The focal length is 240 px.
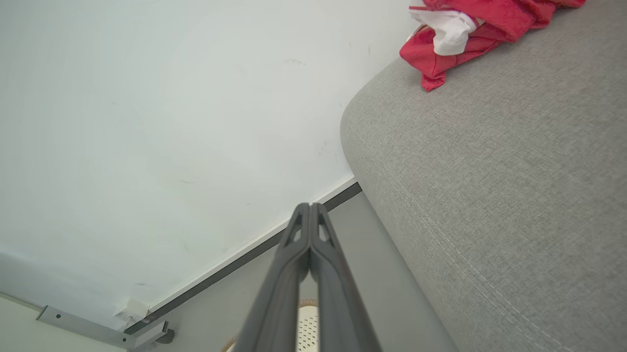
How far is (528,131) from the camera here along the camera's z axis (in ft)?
0.596

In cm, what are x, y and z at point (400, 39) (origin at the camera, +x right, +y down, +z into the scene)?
(21.0, -36.7, 54.7)

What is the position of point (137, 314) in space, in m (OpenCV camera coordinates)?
(-0.693, 0.475, 0.928)

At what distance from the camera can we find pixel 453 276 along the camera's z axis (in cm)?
19.0

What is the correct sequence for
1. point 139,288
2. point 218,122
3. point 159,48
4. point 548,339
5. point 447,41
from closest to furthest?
1. point 548,339
2. point 447,41
3. point 159,48
4. point 218,122
5. point 139,288

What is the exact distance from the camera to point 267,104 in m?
0.591

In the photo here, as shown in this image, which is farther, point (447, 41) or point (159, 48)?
point (159, 48)

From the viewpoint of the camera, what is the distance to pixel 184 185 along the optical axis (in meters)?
0.682

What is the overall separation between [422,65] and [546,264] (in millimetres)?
245

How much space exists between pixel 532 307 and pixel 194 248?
88.4 cm

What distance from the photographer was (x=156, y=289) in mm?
924

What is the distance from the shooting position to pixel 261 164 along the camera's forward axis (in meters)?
0.683

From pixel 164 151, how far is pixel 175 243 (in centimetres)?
34.1

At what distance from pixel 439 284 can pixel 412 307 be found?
33.1 cm

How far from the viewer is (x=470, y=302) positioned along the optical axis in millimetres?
177

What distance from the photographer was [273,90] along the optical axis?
57.3 cm

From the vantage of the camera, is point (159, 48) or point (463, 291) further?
point (159, 48)

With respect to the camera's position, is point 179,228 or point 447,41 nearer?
point 447,41

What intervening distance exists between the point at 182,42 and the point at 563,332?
2.242 ft

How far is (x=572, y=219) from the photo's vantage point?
0.456ft

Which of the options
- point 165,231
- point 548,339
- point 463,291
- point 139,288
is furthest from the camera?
point 139,288

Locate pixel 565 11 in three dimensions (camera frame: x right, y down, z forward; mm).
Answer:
(256, -186, 216)

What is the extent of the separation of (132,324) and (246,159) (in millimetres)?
877
